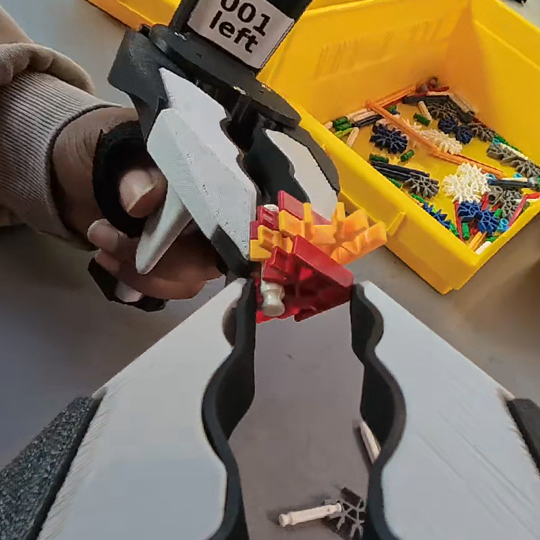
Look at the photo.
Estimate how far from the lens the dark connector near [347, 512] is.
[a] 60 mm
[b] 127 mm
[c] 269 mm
[c]
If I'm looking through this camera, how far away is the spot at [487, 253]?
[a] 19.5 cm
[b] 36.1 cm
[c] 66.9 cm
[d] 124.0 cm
[b]
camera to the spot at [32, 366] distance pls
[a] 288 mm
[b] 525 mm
[a]
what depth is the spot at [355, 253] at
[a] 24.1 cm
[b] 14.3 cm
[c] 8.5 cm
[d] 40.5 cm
[b]
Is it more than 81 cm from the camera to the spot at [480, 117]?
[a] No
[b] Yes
[a]
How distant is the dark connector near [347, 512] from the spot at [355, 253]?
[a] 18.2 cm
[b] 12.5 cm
[a]
